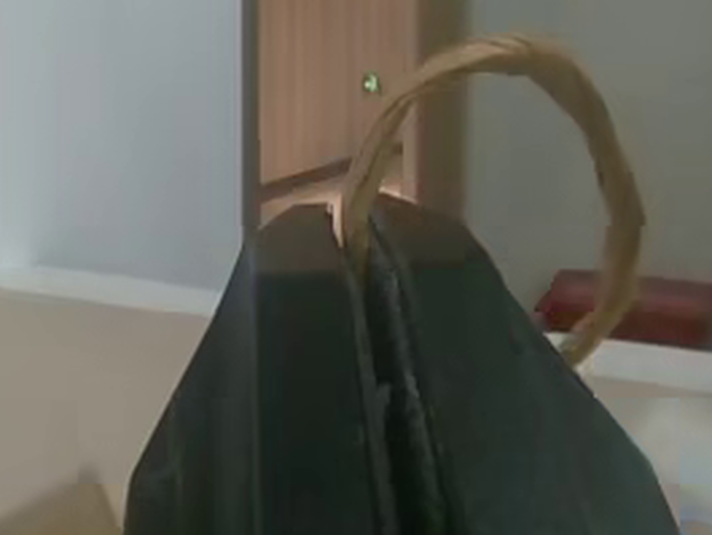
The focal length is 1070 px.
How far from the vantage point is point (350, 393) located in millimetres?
65

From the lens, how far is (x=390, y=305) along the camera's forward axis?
74 millimetres

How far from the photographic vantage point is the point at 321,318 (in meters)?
0.070

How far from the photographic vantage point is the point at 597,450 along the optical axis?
2.67 inches

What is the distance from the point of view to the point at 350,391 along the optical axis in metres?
0.065

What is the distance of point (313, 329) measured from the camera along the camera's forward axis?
0.226 feet
